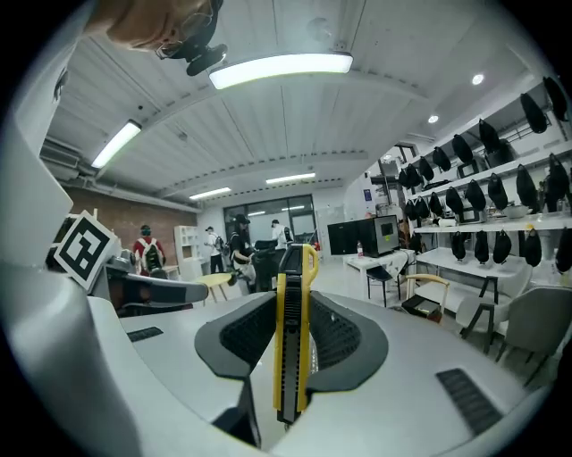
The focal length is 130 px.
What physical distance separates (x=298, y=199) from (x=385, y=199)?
3469mm

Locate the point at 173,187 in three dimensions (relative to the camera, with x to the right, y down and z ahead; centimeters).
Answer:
(-317.1, -107.2, 288.9)

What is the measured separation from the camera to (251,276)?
1894mm

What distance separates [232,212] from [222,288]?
11.376ft

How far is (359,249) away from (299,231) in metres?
3.188

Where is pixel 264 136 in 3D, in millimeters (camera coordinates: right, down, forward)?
(-463, -1547, 2006)

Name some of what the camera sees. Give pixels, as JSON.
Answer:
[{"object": "yellow-and-black utility knife", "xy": [292, 294]}]

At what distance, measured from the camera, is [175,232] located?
3541mm

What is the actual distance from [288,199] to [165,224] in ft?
13.413

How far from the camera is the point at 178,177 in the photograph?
2594mm

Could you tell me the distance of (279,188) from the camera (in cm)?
461.7

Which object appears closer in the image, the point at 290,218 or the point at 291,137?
the point at 291,137

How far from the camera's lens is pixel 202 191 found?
11.946ft

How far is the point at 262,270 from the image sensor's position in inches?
66.07

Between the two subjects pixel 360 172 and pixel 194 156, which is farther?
pixel 360 172

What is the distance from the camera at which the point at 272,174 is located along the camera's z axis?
3.579 m

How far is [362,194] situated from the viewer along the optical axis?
453.0 cm

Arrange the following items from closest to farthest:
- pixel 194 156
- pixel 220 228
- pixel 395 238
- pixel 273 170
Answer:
pixel 395 238
pixel 194 156
pixel 273 170
pixel 220 228
